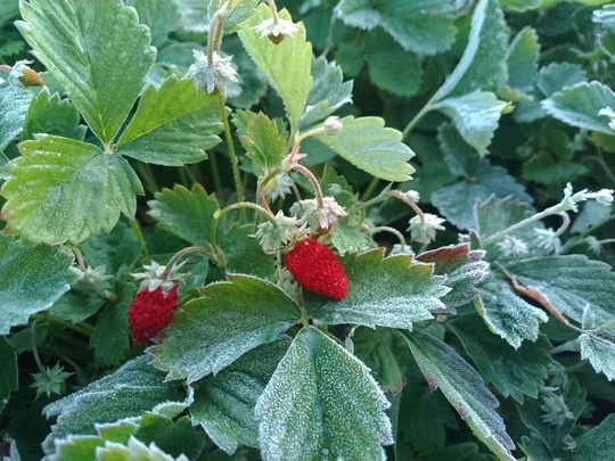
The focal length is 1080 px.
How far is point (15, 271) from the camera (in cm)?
25.0
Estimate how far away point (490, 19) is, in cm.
32.7
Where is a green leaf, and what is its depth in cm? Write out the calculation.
Pixel: (223, 327)
Edge pixels: (155, 364), (285, 293)
Span in pixels = sqrt((285 - 155)^2 + (364 - 293)^2) = 148 px
True span ≈ 3.4 cm
Distance = focal length * true span / span in pixels = 1080 * 3.4 / 148 = 24.8 cm
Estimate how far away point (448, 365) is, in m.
0.257
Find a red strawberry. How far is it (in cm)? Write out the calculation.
Pixel: (317, 269)
Edge pixels: (293, 248), (345, 295)
Span in pixels = sqrt((345 - 293)^2 + (295 - 248)^2) = 70 px
True span ≈ 1.6 cm
Distance = focal length * true span / span in pixels = 1080 * 1.6 / 70 = 24.7 cm
